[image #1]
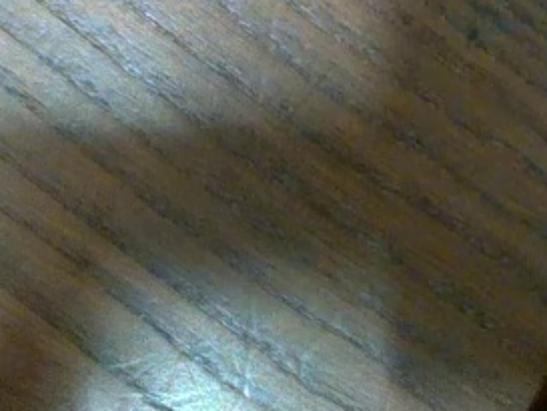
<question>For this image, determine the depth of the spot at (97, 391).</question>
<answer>Approx. 3.7 inches.</answer>
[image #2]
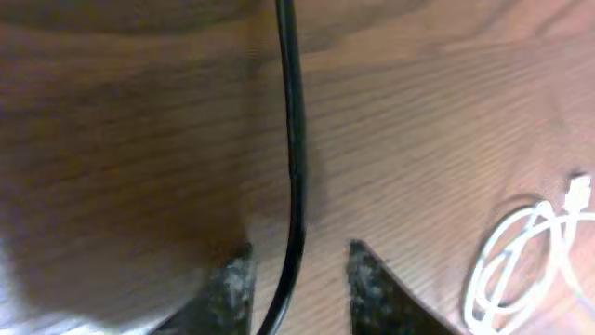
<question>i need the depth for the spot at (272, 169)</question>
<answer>Approx. 3.7 inches.</answer>
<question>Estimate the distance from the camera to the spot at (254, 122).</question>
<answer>Approx. 3.4 inches.</answer>
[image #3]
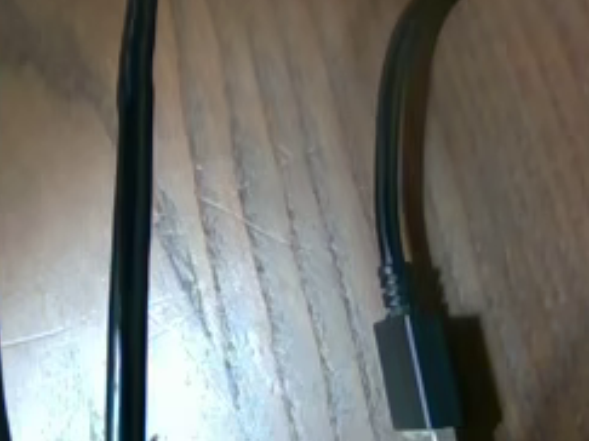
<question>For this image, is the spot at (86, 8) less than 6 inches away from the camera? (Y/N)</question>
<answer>N.</answer>
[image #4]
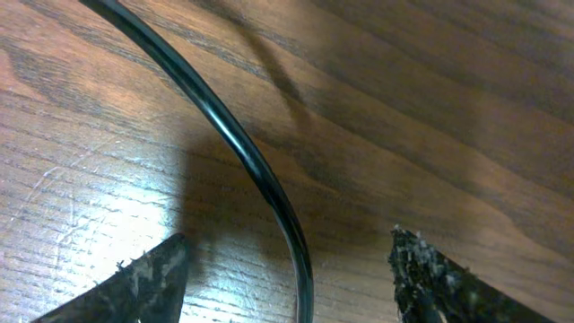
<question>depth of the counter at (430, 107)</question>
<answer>Approx. 4.0 inches.</answer>
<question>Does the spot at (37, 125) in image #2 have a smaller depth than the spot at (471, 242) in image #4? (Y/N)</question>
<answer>Y.</answer>
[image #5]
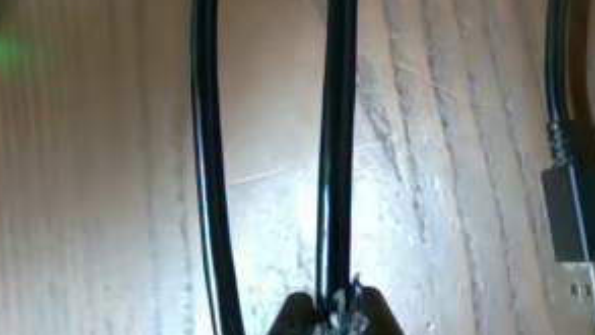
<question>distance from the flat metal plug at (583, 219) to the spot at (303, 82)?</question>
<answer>Approx. 3.3 inches.</answer>
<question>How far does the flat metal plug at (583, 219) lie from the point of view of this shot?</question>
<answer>Approx. 5.4 inches.</answer>
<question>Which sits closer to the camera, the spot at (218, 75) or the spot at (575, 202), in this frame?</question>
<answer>The spot at (575, 202).</answer>
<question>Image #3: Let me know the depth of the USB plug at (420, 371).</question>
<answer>Approx. 5.8 inches.</answer>
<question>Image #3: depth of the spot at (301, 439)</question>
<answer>Approx. 6.4 inches.</answer>
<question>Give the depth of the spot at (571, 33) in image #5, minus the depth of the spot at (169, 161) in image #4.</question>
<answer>2.2 inches.</answer>
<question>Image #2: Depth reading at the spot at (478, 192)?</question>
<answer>Approx. 6.2 inches.</answer>
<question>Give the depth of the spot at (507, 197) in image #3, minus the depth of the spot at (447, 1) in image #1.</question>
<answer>3.2 inches.</answer>
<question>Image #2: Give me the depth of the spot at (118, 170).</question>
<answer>Approx. 2.9 inches.</answer>
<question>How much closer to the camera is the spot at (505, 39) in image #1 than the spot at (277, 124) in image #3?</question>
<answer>3.7 inches.</answer>
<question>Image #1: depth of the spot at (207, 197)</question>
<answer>Approx. 3.4 inches.</answer>
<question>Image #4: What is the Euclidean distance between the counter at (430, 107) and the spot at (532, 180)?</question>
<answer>Approx. 2.0 inches.</answer>
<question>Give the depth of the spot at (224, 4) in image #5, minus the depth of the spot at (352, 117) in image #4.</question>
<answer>4.1 inches.</answer>
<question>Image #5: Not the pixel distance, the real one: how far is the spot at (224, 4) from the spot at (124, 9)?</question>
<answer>Approx. 1.7 inches.</answer>
